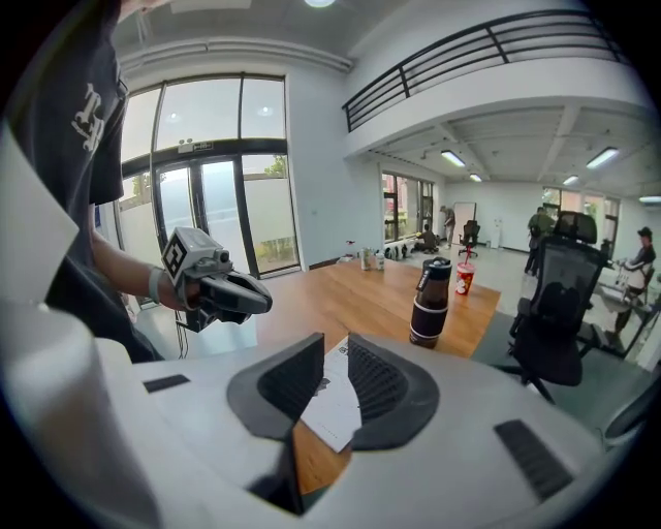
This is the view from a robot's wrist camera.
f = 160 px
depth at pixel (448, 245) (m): 5.029
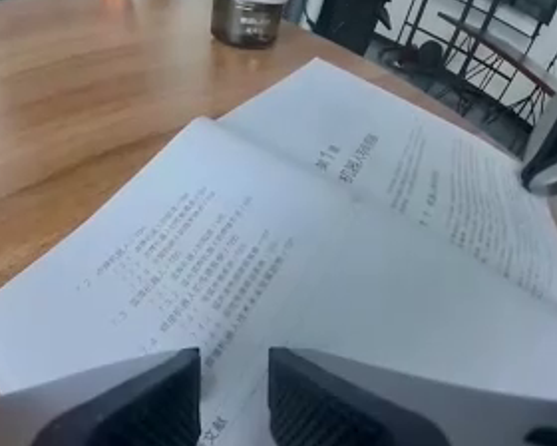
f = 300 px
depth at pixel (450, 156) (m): 0.235
